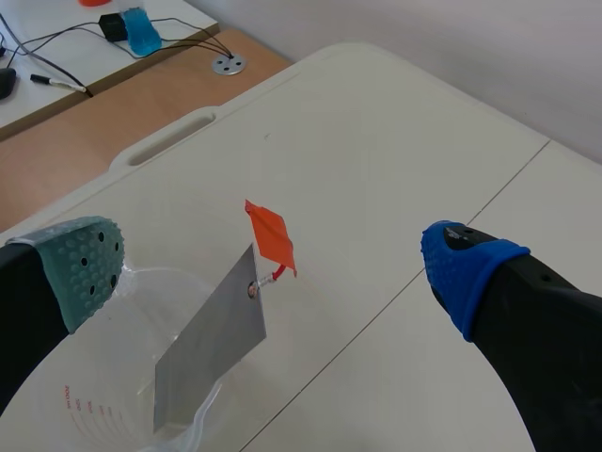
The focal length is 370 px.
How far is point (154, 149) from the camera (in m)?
0.39
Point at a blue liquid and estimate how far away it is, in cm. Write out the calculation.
Pixel: (143, 37)
Edge pixels: (128, 36), (152, 24)
Apparent size = sqrt((152 - 128)^2 + (36 - 24)^2) = 27 px
Physical size: about 5.8 cm
Depth = focal length * physical size / apparent size = 370 * 5.8 / 27 = 79.5 cm
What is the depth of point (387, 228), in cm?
31.5
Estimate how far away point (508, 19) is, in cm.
44.7
